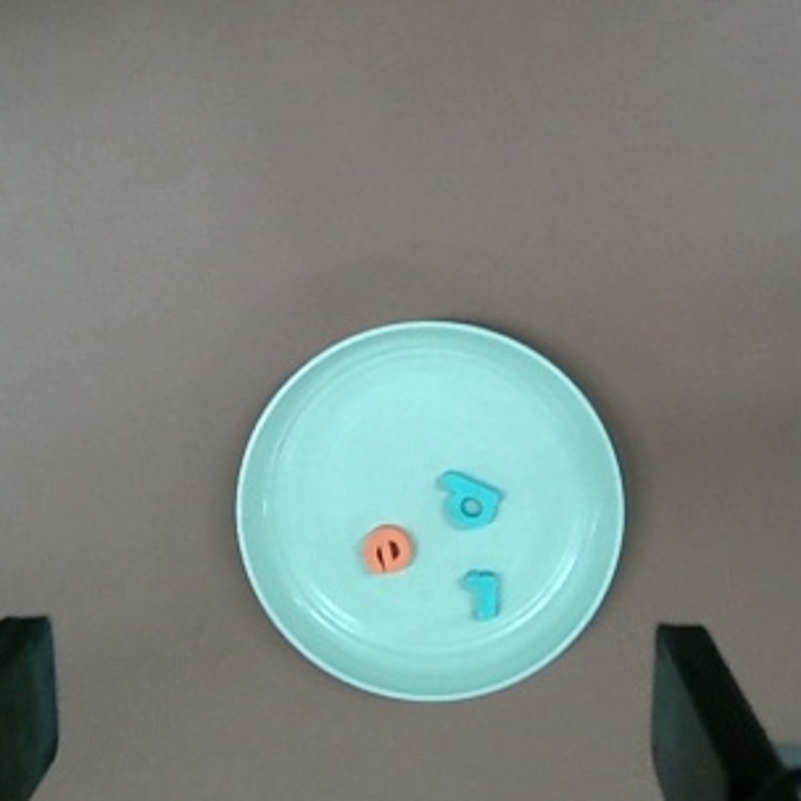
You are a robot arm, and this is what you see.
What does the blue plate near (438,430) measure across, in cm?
19.8 centimetres

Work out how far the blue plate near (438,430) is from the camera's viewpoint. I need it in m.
0.540 metres

